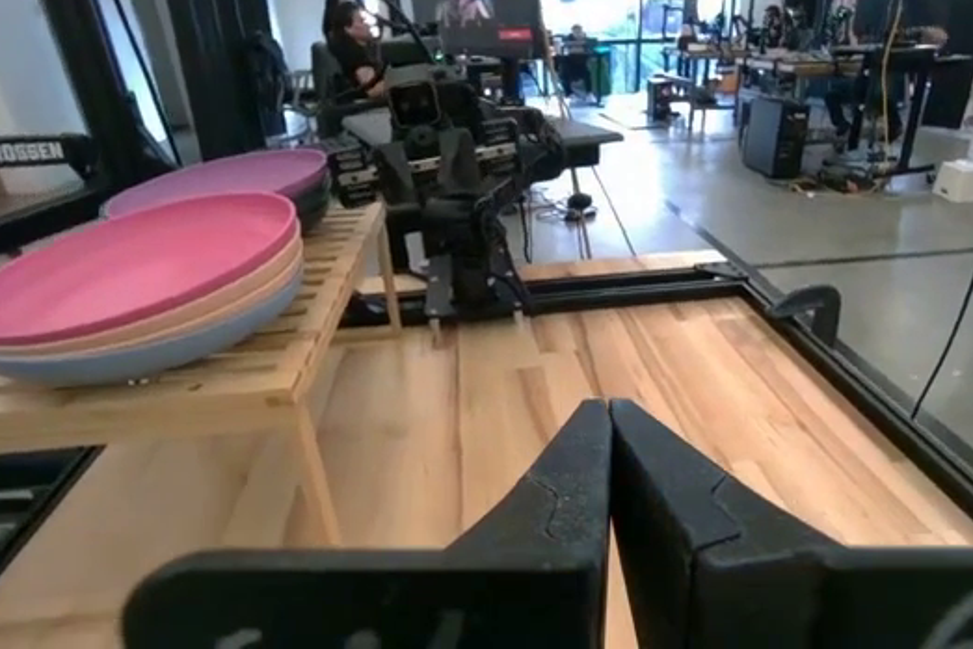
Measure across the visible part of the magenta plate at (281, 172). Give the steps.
True size ≈ 17.7 cm
Opposite edges: (123, 191), (324, 168)
Size in pixels = √((324 − 123)² + (191 − 168)²) = 202 px
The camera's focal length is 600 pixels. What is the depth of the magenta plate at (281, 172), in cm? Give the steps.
Depth = focal length × true size / size in pixels = 600 × 17.7 / 202 = 52.6 cm
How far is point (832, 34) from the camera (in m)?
4.558
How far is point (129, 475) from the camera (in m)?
0.529
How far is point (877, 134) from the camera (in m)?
4.576
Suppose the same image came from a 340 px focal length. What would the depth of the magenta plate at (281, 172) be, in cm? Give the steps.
Depth = focal length × true size / size in pixels = 340 × 17.7 / 202 = 29.8 cm
